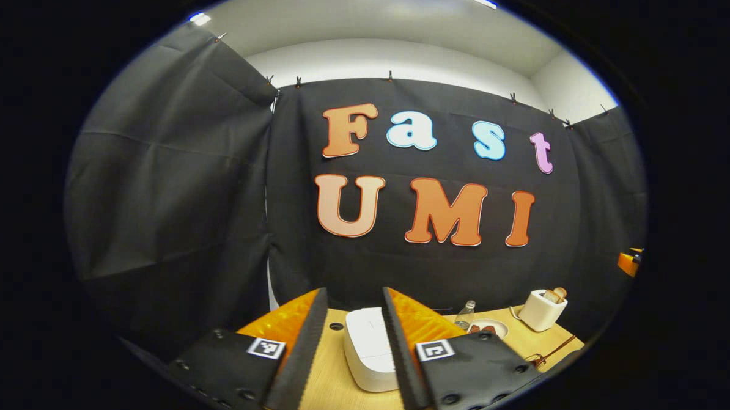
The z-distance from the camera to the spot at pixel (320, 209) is 34.8 inches.
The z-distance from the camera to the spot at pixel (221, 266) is 23.5 inches.
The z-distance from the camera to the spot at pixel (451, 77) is 33.3 inches.
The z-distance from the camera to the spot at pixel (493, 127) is 30.1 inches.
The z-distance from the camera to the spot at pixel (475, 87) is 32.4 inches.
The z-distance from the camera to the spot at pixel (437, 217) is 30.6 inches.
